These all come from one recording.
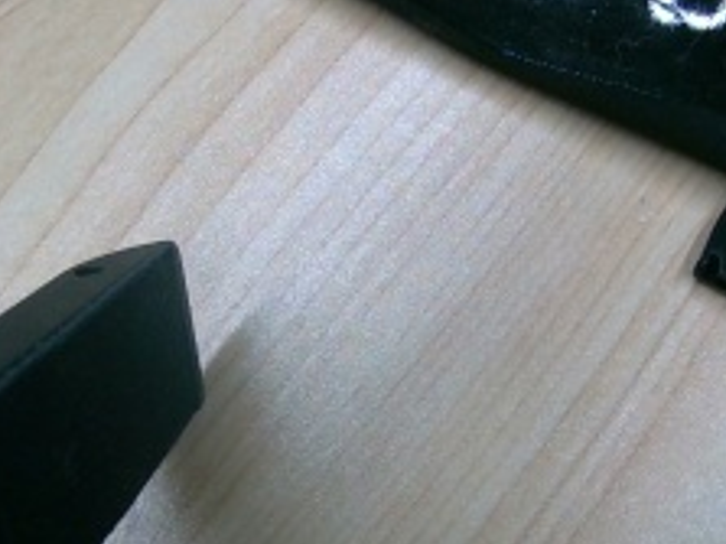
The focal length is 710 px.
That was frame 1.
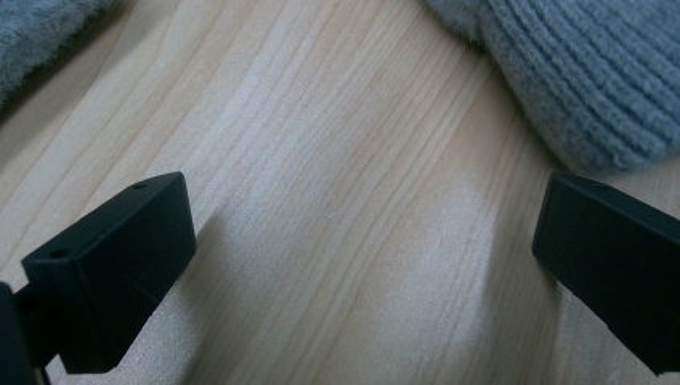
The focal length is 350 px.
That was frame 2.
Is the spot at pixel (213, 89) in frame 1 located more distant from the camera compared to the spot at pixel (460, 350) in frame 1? yes
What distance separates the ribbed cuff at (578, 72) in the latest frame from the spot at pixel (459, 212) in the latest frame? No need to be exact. My estimate is 0.05 metres.
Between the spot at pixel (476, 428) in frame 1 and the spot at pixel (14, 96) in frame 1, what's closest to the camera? The spot at pixel (476, 428) in frame 1, I think.
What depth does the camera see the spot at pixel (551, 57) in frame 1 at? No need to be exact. Maybe 0.11 metres.
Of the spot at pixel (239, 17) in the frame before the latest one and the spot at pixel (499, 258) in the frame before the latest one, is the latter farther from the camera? no
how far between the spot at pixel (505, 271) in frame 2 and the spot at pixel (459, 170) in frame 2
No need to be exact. It's about 0.03 metres.
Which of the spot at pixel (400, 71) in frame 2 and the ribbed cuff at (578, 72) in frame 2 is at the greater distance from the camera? The spot at pixel (400, 71) in frame 2 is further.
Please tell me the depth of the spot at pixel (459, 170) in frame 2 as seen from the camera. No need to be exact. 0.10 metres from the camera.
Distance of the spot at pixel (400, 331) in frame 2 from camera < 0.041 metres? no
